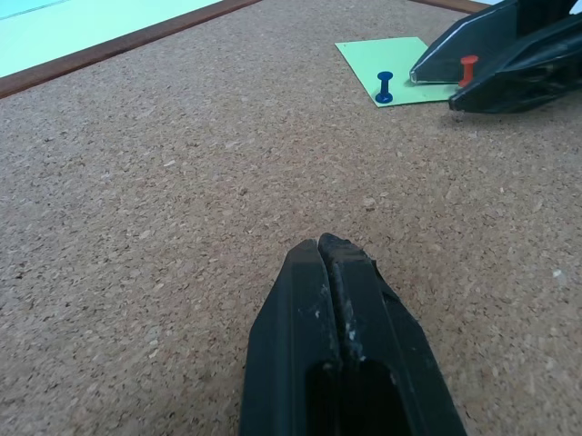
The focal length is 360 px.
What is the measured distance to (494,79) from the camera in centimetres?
13.8

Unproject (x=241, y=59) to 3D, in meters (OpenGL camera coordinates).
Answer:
(-0.027, 0.089, -0.196)

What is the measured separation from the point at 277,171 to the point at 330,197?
0.077ft

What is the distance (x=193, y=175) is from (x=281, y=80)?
78 millimetres

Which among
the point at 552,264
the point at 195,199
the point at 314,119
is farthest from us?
the point at 314,119

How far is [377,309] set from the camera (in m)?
0.066

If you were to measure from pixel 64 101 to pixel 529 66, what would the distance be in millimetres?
204

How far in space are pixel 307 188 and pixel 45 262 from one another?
0.086 meters

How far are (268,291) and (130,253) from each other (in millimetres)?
45

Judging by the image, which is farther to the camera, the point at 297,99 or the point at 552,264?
the point at 297,99

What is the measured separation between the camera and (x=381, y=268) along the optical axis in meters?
0.103

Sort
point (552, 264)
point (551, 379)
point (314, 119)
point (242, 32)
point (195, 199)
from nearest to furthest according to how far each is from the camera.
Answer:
point (551, 379), point (552, 264), point (195, 199), point (314, 119), point (242, 32)

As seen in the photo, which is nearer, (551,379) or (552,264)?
(551,379)

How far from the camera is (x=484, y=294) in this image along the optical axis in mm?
97

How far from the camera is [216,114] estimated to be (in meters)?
0.159

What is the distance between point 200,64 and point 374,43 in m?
0.100

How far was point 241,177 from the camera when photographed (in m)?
0.131

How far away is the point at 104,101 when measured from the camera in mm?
171

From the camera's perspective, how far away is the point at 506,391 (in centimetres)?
8.0

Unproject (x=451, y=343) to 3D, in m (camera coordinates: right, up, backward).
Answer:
(0.040, -0.031, -0.088)

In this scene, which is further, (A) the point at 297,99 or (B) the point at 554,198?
(A) the point at 297,99

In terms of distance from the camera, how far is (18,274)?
0.105 m

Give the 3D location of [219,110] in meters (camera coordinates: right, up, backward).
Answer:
(-0.032, 0.050, -0.161)
